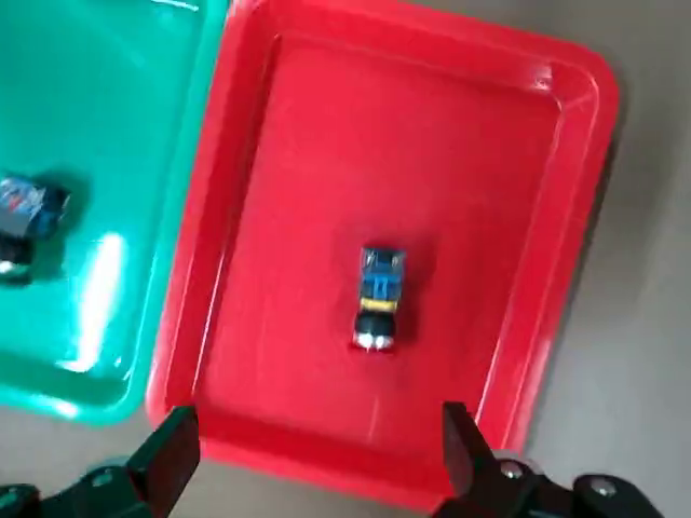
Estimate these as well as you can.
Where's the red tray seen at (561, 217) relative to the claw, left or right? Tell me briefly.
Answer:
Right, I think.
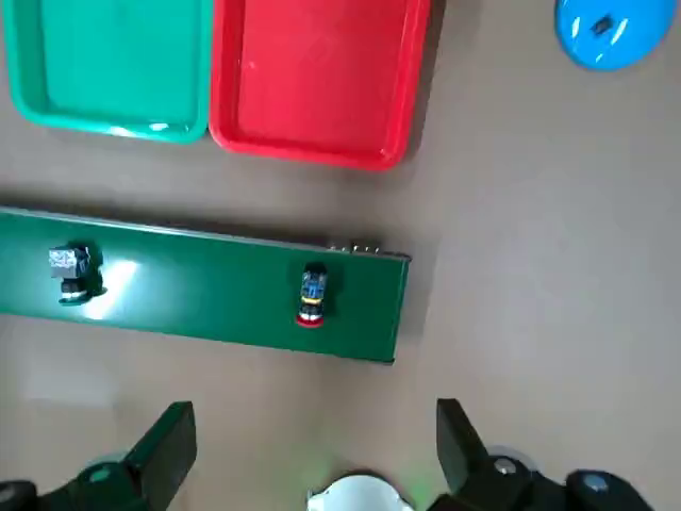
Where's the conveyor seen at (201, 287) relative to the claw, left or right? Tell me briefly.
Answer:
Left, I think.
